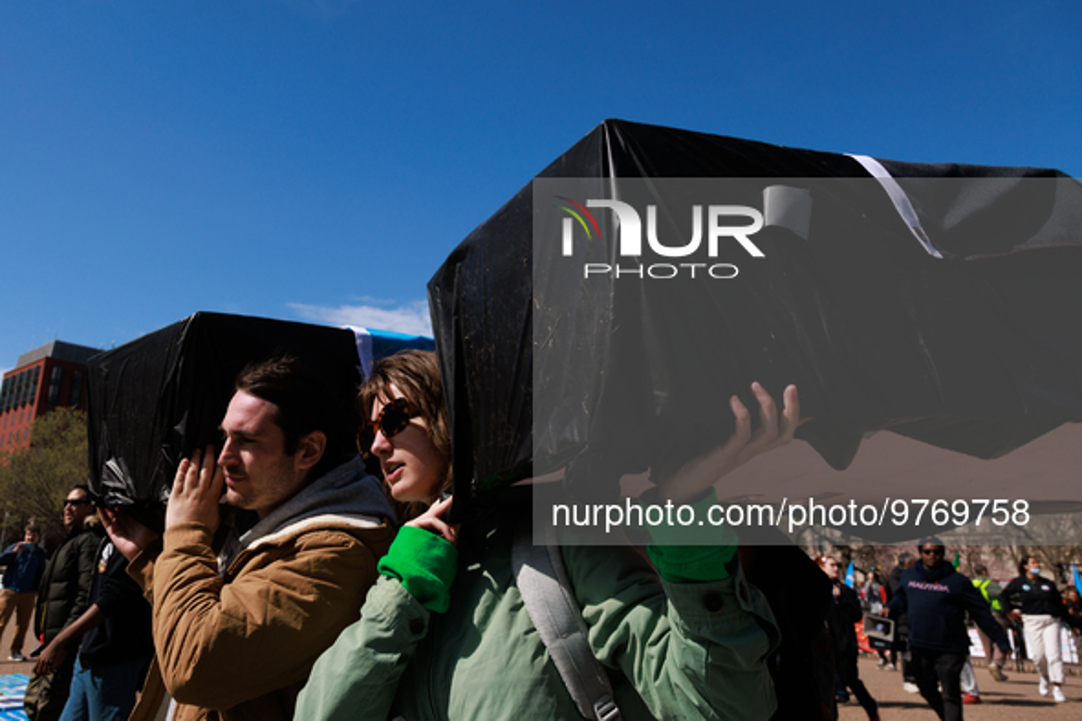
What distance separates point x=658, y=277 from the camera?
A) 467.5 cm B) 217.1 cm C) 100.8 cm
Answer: B
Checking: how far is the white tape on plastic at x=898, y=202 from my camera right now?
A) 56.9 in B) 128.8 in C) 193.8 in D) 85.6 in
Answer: D
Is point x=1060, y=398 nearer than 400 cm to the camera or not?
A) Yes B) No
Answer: A
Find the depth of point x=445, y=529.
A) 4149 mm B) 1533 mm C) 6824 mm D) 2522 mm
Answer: D
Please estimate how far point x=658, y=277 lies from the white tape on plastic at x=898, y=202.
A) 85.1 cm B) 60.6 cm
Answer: B
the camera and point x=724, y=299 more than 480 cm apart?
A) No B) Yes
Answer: A
